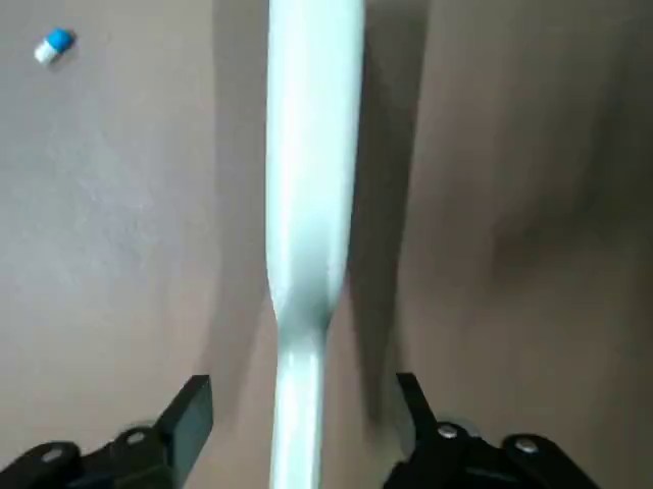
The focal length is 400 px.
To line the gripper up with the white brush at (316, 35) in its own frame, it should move 0.4cm to the right and 13.3cm up.
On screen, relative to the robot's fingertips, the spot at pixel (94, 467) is lower.
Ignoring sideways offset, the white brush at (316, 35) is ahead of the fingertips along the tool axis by 0.6cm.
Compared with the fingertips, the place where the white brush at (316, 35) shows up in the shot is higher.
